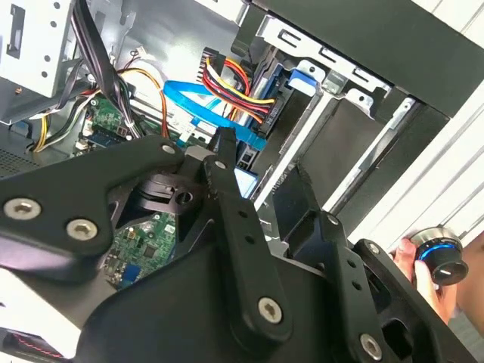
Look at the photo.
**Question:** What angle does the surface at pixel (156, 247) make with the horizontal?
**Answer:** 1 deg.

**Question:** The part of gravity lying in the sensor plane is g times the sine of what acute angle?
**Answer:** 27 deg.

